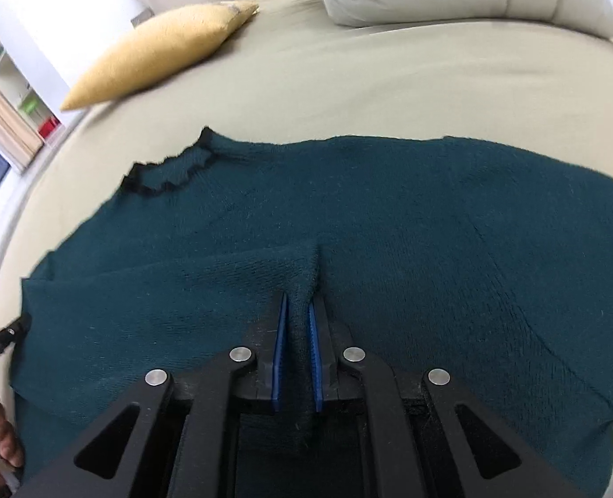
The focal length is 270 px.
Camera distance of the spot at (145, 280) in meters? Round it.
0.16 m

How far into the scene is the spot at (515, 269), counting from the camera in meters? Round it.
0.10 m

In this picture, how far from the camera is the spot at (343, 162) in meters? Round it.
0.16 m

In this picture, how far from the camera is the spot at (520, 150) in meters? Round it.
0.13 m

